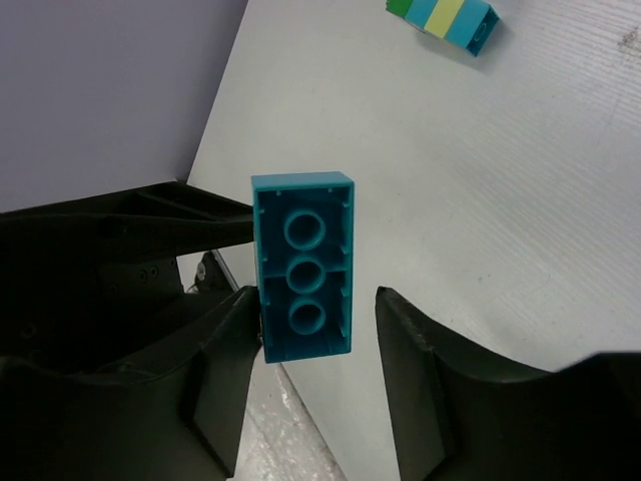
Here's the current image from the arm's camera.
**If I drew a straight line from the point at (544, 62) to the point at (609, 29), how long would it be in mm? Roughly is fine. Answer in a sentence.**
The distance separating the point at (544, 62) and the point at (609, 29) is roughly 38 mm.

**I'd like to know the distance between the point at (238, 166) and the point at (633, 110). In mm, please. Roughly is fine. Answer in a sentence.**
Measured point to point, the point at (238, 166) and the point at (633, 110) are 458 mm apart.

**What is the depth value of the point at (633, 110) in mm? Roughly is fine. Answer in a sentence.**
The point at (633, 110) lies at roughly 236 mm from the camera.

**Please estimate how far the point at (469, 120) lies from the point at (138, 297). In mm, please. Roughly is fine. Answer in a sentence.**
The distance separating the point at (469, 120) and the point at (138, 297) is roughly 272 mm.

**From this vantage point, how far off is the point at (544, 62) in mm? Roughly is fine. Answer in a sentence.**
The point at (544, 62) has a depth from the camera of 273 mm.

**Judging by depth only, is the point at (463, 143) nearer to the viewer than the point at (609, 29)? Write 1 for yes and 0 for no.**
0

**What's the distance to the point at (469, 120) from the camera position in mm? Roughly is fine. Answer in a sentence.**
The distance from the camera to the point at (469, 120) comes out to 314 mm.

